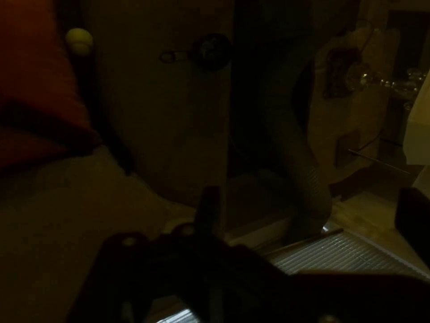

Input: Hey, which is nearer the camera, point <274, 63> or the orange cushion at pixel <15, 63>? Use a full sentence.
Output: Of point <274, 63> and the orange cushion at pixel <15, 63>, the shallower in depth is the orange cushion at pixel <15, 63>.
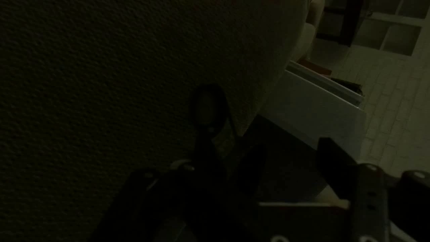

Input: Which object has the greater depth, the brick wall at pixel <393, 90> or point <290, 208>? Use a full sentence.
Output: Of the pair the brick wall at pixel <393, 90> and point <290, 208>, the one farther out is the brick wall at pixel <393, 90>.
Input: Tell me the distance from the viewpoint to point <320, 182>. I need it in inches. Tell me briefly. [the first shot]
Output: Along the camera's viewing axis, point <320, 182> is 49.1 inches out.
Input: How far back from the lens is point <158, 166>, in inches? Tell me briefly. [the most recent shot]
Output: Point <158, 166> is at a depth of 6.7 inches.
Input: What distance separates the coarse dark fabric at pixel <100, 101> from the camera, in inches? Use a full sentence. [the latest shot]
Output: From the lens, the coarse dark fabric at pixel <100, 101> is about 5.8 inches away.
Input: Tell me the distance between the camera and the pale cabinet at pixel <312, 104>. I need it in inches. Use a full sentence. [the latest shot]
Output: The pale cabinet at pixel <312, 104> lies at roughly 16.0 inches from the camera.
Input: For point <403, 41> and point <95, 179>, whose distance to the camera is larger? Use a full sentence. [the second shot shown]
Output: Depth comparison of point <403, 41> and point <95, 179>: the farther is point <403, 41>.
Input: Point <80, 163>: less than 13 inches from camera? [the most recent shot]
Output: Yes.
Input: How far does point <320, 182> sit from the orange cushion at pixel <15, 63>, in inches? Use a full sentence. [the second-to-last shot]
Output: The distance separating the orange cushion at pixel <15, 63> and point <320, 182> is roughly 39.9 inches.
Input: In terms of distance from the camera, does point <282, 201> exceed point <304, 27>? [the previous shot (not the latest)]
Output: Yes.
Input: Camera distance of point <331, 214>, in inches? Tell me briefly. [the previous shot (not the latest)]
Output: The z-distance from the camera to point <331, 214> is 58.6 inches.
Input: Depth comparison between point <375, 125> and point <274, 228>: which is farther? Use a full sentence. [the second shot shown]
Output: Out of point <375, 125> and point <274, 228>, the one further from the camera is point <375, 125>.
